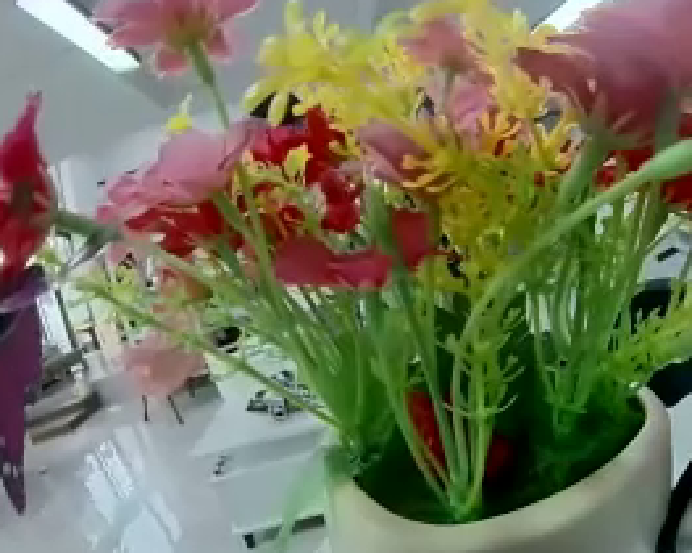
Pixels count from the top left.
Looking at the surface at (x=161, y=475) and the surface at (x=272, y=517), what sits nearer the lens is the surface at (x=272, y=517).
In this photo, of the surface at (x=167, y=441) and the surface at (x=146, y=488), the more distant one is the surface at (x=167, y=441).
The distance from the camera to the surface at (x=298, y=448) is 135 centimeters.
